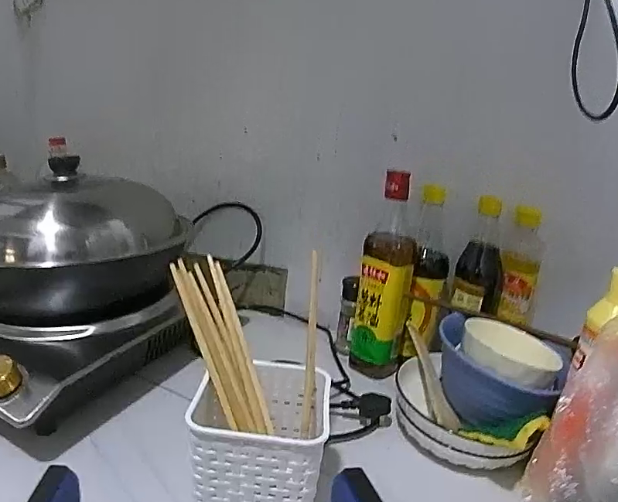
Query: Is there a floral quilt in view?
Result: No.
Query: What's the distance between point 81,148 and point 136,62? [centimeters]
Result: 21.8
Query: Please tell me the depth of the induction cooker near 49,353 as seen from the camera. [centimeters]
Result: 43.4
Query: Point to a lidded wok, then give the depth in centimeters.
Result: 72,252, 45.5 centimetres
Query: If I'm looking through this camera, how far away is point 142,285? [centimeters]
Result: 51.7
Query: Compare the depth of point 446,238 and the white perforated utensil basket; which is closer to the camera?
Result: white perforated utensil basket
